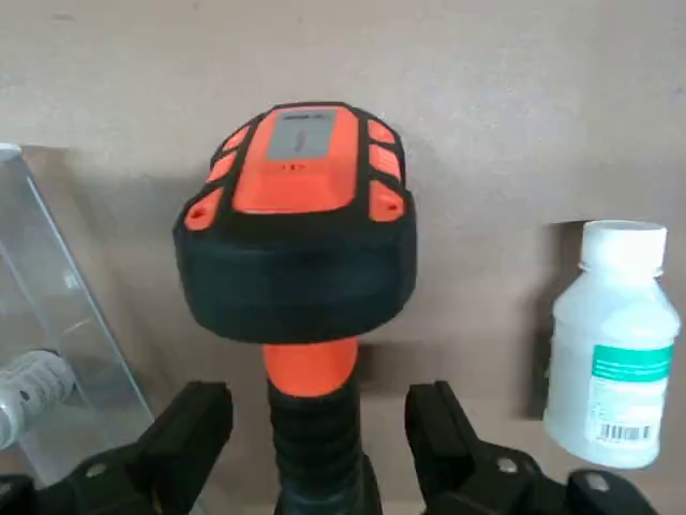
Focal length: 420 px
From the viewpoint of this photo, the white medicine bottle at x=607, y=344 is 6.4 in away.
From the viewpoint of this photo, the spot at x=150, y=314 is 8.0 in away.
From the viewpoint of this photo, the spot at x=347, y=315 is 3.5 in away.
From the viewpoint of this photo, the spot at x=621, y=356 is 6.4 in away.
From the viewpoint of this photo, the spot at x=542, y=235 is 7.5 in away.
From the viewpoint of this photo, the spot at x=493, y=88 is 6.9 in away.
